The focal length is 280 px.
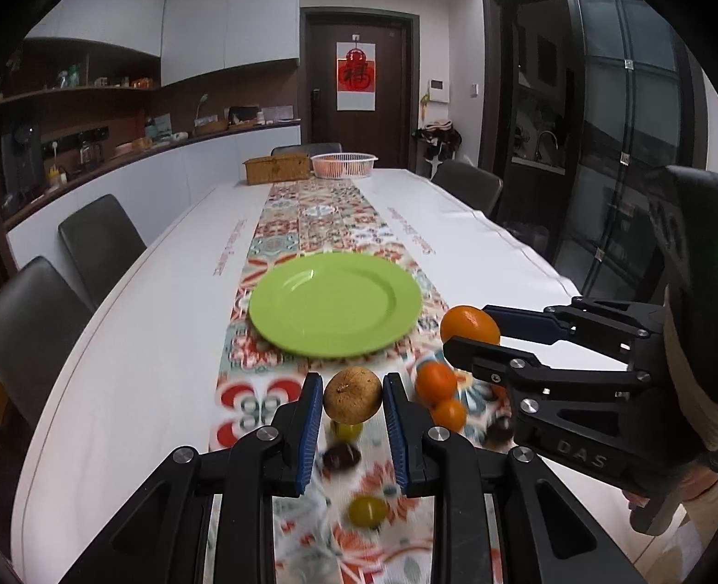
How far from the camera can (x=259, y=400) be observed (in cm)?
24.4

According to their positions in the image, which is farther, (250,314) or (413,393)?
(250,314)

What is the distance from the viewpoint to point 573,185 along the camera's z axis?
1079 mm

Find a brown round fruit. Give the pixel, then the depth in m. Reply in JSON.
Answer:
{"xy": [353, 394], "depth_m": 0.112}

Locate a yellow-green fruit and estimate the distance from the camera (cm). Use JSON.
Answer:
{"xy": [367, 512], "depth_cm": 14.6}

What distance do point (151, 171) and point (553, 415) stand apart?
181.5 centimetres

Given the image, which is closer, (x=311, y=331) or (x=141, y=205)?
(x=311, y=331)

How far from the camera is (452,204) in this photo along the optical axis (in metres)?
0.778

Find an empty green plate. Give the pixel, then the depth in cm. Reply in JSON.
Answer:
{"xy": [335, 302], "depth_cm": 36.4}

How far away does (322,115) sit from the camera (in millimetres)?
2062

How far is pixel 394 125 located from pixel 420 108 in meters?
0.305

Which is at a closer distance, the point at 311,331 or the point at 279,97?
the point at 311,331

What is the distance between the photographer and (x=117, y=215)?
80.9 cm

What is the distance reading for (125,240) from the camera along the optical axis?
0.838 metres

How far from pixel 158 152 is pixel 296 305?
5.676ft

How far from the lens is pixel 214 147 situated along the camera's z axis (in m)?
1.628

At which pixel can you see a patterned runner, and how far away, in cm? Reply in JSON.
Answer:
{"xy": [328, 217], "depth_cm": 64.9}

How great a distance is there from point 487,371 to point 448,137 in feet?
7.447

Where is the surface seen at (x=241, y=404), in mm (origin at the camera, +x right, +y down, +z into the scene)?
(-112, 106, 239)

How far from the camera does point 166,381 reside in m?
0.251

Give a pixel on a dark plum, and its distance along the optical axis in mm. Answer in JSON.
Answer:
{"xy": [342, 457], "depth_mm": 181}

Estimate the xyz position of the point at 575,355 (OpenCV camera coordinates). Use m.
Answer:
(0.289, 0.079, 0.288)

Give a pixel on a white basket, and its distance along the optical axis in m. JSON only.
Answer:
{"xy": [343, 164], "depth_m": 0.969}
